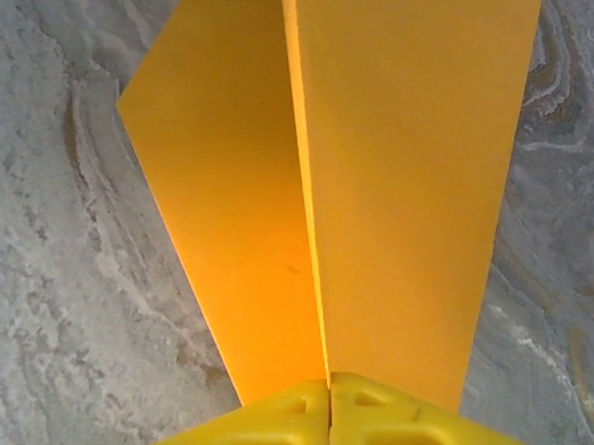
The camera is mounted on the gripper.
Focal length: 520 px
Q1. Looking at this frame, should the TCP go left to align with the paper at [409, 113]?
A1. no

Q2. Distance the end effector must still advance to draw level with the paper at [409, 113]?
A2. 2.7 inches

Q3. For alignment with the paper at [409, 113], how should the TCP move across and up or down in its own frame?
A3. right: 0.9 inches, up: 1.4 inches

